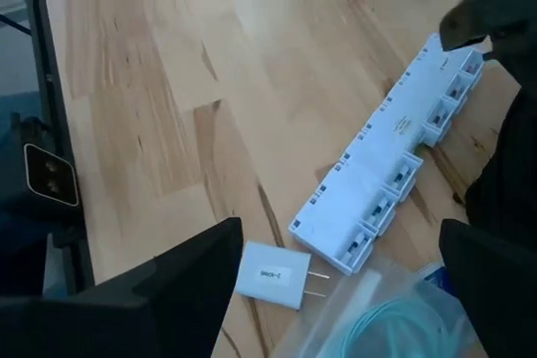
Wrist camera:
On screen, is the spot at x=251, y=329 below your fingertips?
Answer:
yes
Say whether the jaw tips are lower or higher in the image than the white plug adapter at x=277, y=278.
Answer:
higher
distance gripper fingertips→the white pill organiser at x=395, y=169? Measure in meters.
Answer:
approx. 0.143 meters
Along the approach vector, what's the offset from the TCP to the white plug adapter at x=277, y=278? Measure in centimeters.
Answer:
approx. 8.5 centimeters
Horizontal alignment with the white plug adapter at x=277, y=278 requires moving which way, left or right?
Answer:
left
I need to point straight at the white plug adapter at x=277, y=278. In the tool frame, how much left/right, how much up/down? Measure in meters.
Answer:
left 0.035 meters, then down 0.083 meters
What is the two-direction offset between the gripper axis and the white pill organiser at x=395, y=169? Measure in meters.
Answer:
right 0.050 meters, then down 0.021 meters
